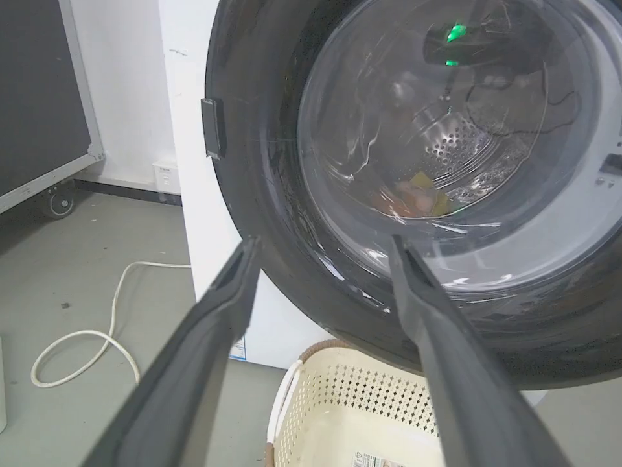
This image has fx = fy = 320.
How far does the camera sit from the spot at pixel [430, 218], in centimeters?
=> 41.3 centimeters.
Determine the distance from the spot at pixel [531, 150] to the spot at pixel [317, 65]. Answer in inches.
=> 10.3 inches.
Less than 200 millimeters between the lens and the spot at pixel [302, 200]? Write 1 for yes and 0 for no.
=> 0
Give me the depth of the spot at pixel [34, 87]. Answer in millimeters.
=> 799 millimeters.
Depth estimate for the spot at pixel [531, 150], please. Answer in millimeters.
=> 343 millimeters.
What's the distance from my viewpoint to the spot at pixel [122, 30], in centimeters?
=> 84.6 centimeters.
